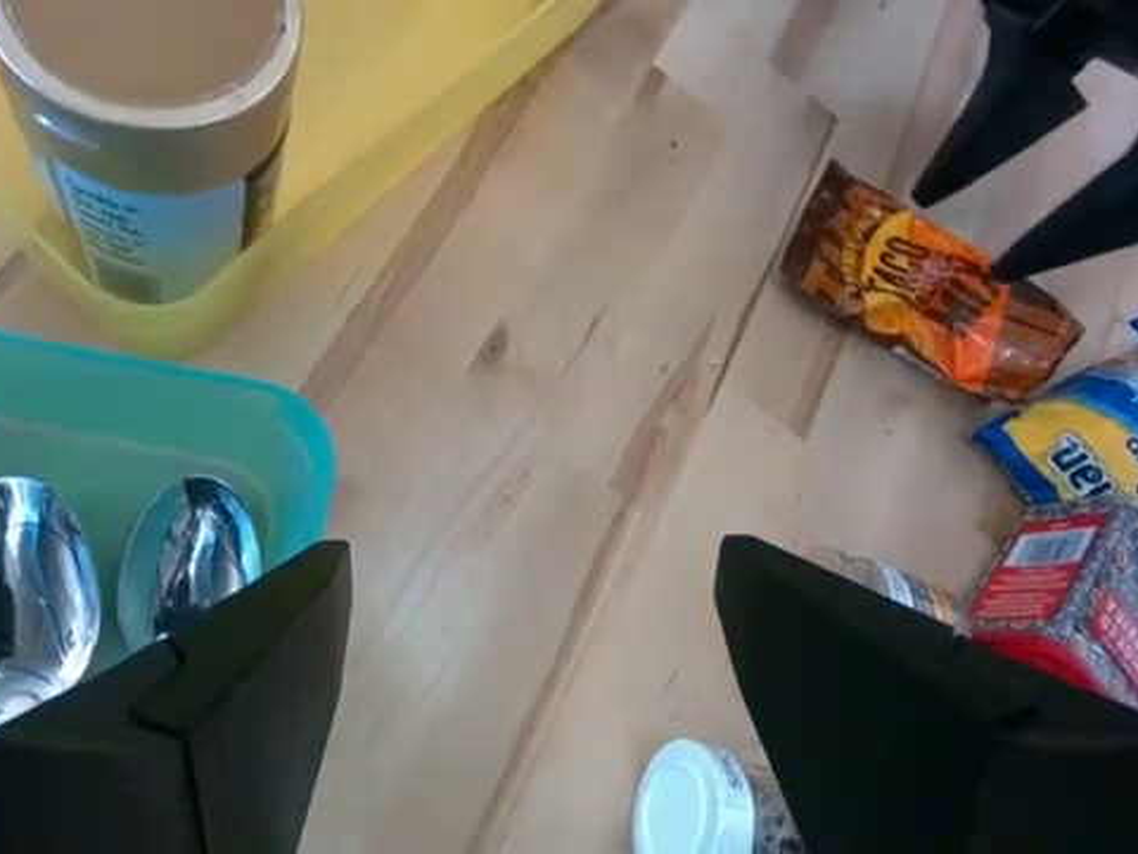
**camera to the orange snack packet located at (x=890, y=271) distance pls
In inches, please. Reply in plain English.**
The orange snack packet located at (x=890, y=271) appears at a camera distance of 12.7 in.

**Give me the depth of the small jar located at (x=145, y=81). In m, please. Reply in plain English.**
The small jar located at (x=145, y=81) sits 0.139 m from the camera.

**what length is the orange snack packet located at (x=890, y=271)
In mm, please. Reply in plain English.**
The estimate for the length of the orange snack packet located at (x=890, y=271) is 123 mm.

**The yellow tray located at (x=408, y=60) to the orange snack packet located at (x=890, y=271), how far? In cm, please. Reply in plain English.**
In the real scene, the yellow tray located at (x=408, y=60) and the orange snack packet located at (x=890, y=271) are separated by 21.6 cm, point to point.

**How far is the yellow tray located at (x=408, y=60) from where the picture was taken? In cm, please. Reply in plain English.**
The yellow tray located at (x=408, y=60) sits 29.0 cm from the camera.

